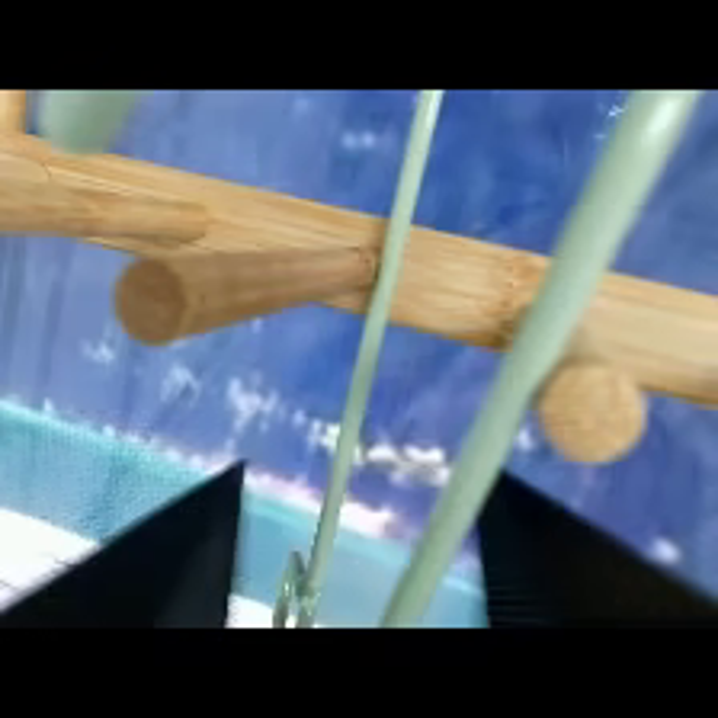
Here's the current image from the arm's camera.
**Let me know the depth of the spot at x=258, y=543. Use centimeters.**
19.3 cm

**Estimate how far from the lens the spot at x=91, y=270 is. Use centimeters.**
19.6 cm

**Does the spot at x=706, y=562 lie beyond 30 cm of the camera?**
No

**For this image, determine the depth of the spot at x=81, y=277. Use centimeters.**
19.7 cm

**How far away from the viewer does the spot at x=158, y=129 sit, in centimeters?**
18.7 cm

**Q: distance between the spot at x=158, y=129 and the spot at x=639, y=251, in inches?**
4.5 in

